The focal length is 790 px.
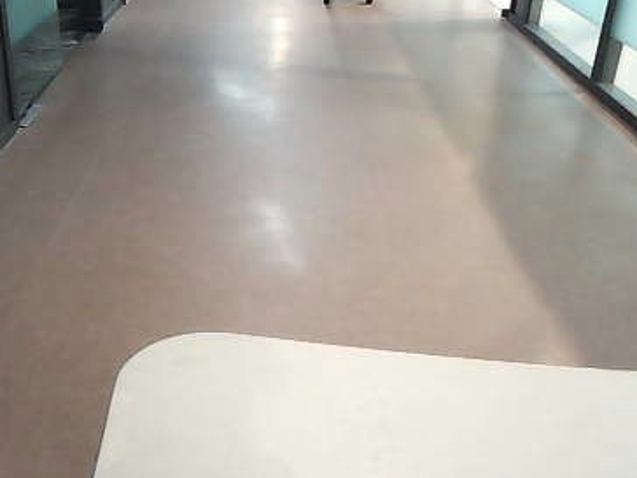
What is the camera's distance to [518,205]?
8.328 ft

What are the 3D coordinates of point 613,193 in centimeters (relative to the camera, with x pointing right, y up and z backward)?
(95.4, 15.0, -268.2)

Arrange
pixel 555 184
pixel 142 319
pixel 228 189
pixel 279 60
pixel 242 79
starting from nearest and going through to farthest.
pixel 142 319, pixel 228 189, pixel 555 184, pixel 242 79, pixel 279 60

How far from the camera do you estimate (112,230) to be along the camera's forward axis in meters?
2.195

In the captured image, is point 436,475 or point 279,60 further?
point 279,60

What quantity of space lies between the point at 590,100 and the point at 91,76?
86.94 inches

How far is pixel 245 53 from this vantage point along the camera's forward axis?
3.972 m

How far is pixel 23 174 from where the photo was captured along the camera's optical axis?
2487mm

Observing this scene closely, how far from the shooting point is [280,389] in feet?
1.278

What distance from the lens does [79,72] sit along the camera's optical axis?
3516mm

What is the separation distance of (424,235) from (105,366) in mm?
1033

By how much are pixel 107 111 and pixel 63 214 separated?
0.929m

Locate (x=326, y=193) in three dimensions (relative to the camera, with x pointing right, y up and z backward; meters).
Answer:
(0.024, 0.145, -2.521)

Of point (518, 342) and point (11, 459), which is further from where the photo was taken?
point (518, 342)

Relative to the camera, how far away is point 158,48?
3956mm

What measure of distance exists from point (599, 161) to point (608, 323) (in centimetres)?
112.0

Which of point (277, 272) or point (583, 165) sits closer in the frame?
point (277, 272)

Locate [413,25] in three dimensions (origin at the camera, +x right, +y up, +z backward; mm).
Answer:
(560, 1264, -4737)

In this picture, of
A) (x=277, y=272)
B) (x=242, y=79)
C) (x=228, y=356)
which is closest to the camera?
(x=228, y=356)

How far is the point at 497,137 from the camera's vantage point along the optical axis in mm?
3087

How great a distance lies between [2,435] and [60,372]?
0.674ft

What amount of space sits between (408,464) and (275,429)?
0.060 meters

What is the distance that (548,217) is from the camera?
8.112 ft
